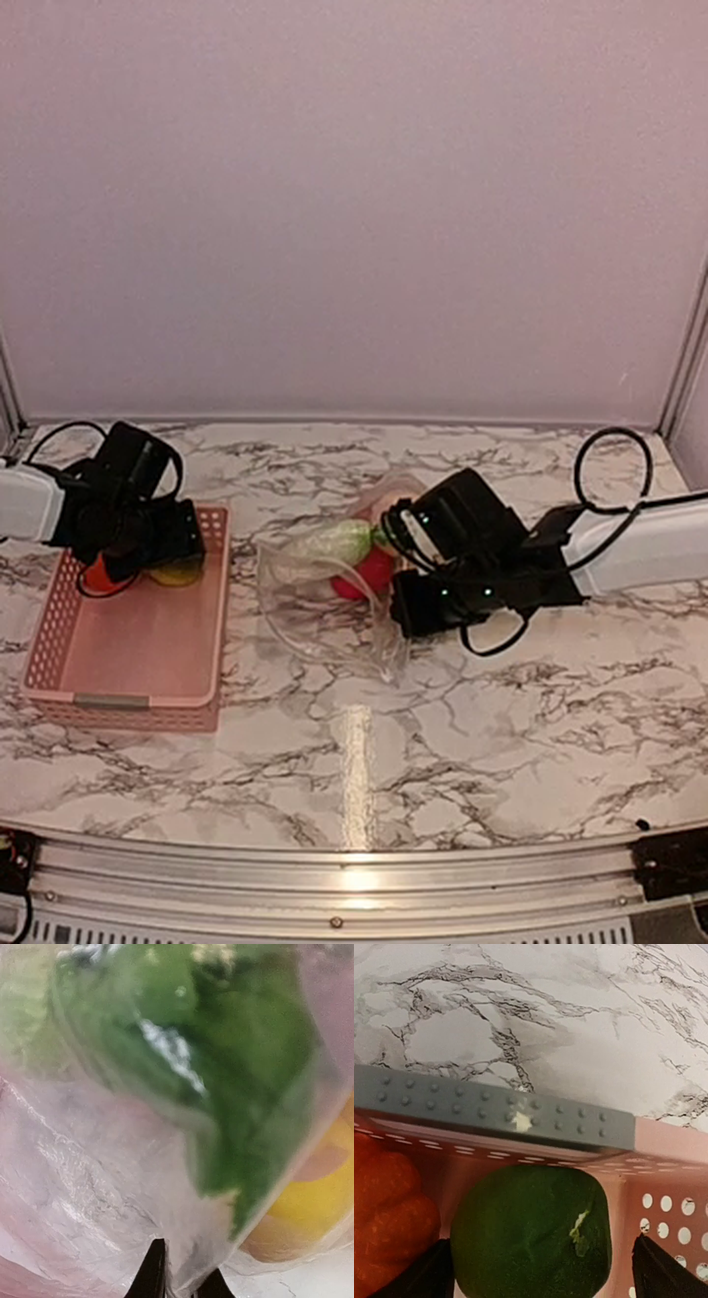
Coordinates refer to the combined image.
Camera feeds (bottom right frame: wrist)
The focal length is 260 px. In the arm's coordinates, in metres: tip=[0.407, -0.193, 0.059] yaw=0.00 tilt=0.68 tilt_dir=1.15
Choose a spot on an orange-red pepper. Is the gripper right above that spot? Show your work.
Orange-red pepper: pixel (360, 1209)
Spot straight below the gripper: (543, 1253)
Gap right in the image ≈ -0.067 m
Gap up in the image ≈ 0.019 m
Image right, in the arm's axes = (cos(yaw), sin(yaw)) = (cos(0.00), sin(0.00)) = (1.000, 0.000)
Image up, in the arm's axes = (-sin(yaw), cos(yaw)) = (0.000, 1.000)
Move = gap right * image right + gap up * image up = -0.067 * (1.000, 0.000) + 0.019 * (0.000, 1.000) = (-0.067, 0.019) m
Target = tip + move = (0.407, -0.193) + (-0.067, 0.019) = (0.340, -0.174) m
Length of the move = sqrt((-0.067)^2 + 0.019^2) = 0.070 m
Lined up (within 0.02 m)? 0.070 >= 0.02, so no
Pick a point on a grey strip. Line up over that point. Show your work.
Grey strip: pixel (483, 1109)
Spot straight below the gripper: (543, 1253)
Gap right in the image ≈ -0.025 m
Gap up in the image ≈ 0.048 m
Image right, in the arm's axes = (cos(yaw), sin(yaw)) = (cos(0.00), sin(0.00)) = (1.000, 0.000)
Image up, in the arm's axes = (-sin(yaw), cos(yaw)) = (0.000, 1.000)
Move = gap right * image right + gap up * image up = -0.025 * (1.000, 0.000) + 0.048 * (0.000, 1.000) = (-0.025, 0.048) m
Target = tip + move = (0.407, -0.193) + (-0.025, 0.048) = (0.382, -0.145) m
Length of the move = sqrt((-0.025)^2 + 0.048^2) = 0.054 m
Lined up already (within 0.02 m)? 0.054 >= 0.02, so no
